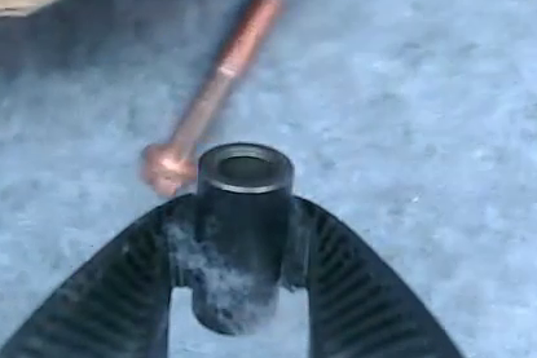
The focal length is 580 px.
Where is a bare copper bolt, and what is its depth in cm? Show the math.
Position in the image: (168, 172)
Edges: (152, 188), (280, 10)
Size in the image = √((280 - 152)² + (188 - 10)²) = 219 px
Real size ≈ 7.1 cm
Depth = focal length × real size / size in the image = 580 × 7.1 / 219 = 18.8 cm
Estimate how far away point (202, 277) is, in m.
0.109
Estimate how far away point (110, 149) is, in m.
0.202
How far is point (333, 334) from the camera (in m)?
0.088
